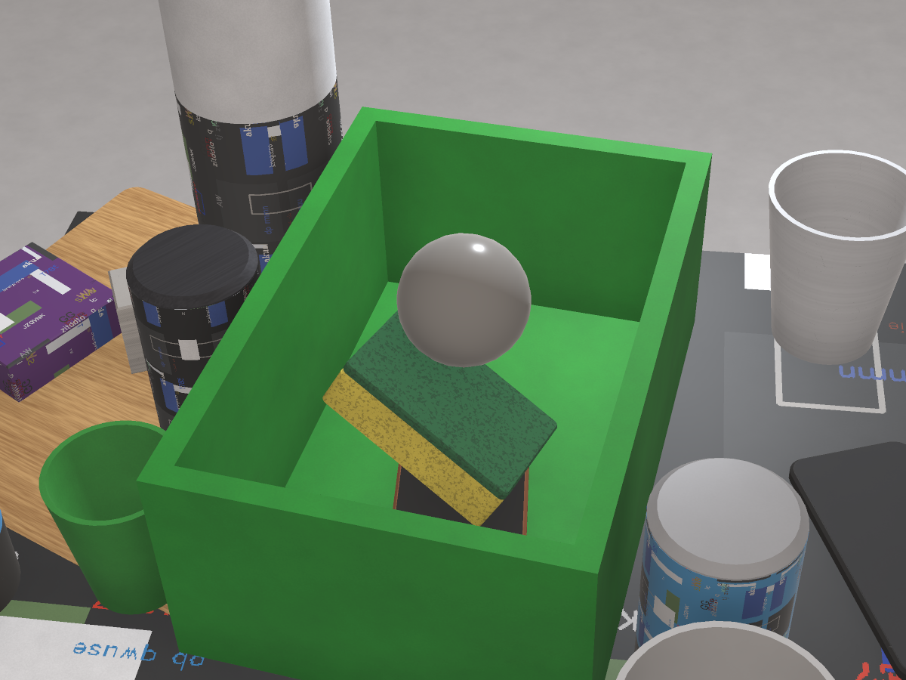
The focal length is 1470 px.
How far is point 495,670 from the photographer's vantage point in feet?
2.102

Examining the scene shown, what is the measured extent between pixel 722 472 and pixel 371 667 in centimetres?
18.4

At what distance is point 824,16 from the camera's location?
9.053 ft

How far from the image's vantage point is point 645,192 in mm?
807

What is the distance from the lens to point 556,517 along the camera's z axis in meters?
0.756

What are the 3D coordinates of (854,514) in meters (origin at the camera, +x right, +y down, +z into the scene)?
(0.204, 0.088, 0.745)

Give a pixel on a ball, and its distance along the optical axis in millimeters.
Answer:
[463,300], 697 millimeters

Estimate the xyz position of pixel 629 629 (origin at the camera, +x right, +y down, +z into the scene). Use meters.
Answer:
(0.085, 0.139, 0.705)

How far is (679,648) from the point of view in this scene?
58.1cm

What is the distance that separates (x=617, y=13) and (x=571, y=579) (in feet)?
7.659

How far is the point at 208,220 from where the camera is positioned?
0.822 metres

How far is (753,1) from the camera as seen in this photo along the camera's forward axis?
2.810m

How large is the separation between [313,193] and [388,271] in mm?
132

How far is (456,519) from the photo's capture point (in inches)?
29.39

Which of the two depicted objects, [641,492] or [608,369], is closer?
[641,492]

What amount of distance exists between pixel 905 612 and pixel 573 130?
1864 mm

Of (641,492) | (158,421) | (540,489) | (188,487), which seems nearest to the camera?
(188,487)

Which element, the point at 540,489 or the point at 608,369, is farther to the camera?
the point at 608,369
